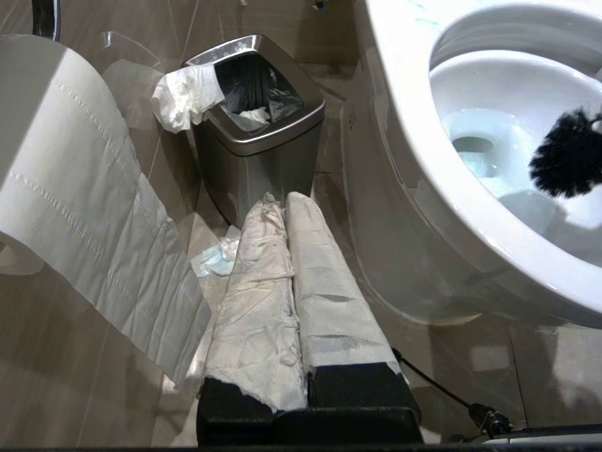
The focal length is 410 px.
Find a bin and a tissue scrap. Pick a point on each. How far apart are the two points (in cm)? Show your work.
Bin: pixel (256, 154), depth ≈ 63.4 cm
Tissue scrap: pixel (189, 93), depth ≈ 64.5 cm
Difference across the image ≈ 14.6 cm
Depth difference = 64.5 − 63.4 = 1.1 cm
Total distance = √(difference across the image² + depth difference²) = √(14.6² + 1.1²) = 14.6 cm
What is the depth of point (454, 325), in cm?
74.1
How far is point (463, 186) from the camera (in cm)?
39.5
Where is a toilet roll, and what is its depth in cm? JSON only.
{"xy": [24, 173], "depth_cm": 17.7}
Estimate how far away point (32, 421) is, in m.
0.37
